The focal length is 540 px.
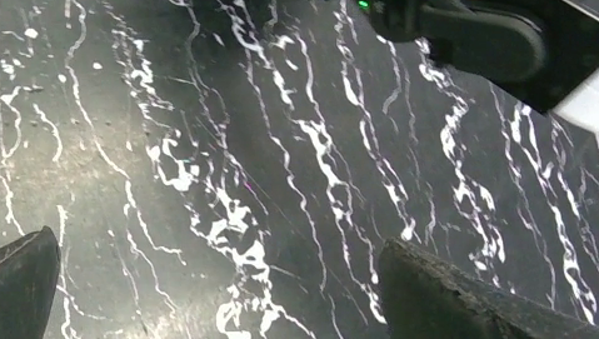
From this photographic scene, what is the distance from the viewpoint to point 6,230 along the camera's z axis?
0.323 m

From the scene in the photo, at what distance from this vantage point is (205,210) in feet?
1.325

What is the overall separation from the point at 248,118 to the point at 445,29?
205 mm

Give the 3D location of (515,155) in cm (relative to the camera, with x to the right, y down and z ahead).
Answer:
(22.8, -1.5, 61.6)

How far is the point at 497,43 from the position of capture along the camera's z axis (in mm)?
251

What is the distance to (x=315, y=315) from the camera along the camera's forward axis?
45.0 cm

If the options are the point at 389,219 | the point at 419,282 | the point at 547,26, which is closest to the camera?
the point at 419,282

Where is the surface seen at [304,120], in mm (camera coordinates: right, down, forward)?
(2, -41, 465)

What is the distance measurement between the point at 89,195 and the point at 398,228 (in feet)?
0.923

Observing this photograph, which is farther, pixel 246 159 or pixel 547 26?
pixel 246 159

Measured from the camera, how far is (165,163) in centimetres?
39.0

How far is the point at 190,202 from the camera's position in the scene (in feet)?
1.307

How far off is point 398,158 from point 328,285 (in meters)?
0.140

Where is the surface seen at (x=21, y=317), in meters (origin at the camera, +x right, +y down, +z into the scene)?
(-0.064, 0.034, 0.116)

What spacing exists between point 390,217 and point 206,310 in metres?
0.197

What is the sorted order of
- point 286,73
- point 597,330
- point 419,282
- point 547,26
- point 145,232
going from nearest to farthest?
point 597,330
point 419,282
point 547,26
point 145,232
point 286,73

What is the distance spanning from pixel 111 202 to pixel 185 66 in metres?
0.119

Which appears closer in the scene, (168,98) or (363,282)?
(168,98)

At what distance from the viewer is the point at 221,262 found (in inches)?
16.03

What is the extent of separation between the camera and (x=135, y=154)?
378 mm

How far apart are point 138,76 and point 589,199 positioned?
21.78 inches

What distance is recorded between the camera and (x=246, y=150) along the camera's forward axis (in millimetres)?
430

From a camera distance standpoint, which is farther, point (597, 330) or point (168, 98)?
point (168, 98)
